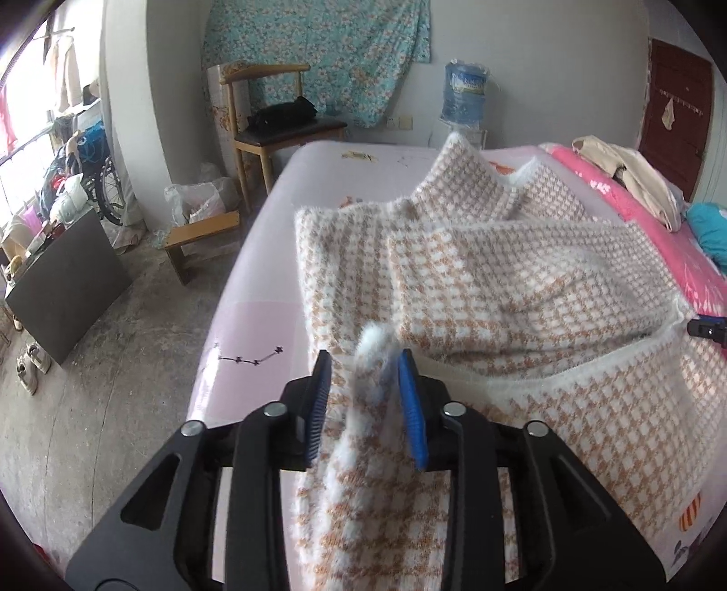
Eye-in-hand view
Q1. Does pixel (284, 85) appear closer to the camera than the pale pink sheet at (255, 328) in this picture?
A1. No

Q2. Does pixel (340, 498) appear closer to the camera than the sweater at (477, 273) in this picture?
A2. Yes

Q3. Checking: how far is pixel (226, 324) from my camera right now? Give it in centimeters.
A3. ~20.2 cm

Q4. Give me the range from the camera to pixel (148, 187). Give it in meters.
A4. ~1.026 m

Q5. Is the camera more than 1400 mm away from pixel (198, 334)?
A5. No

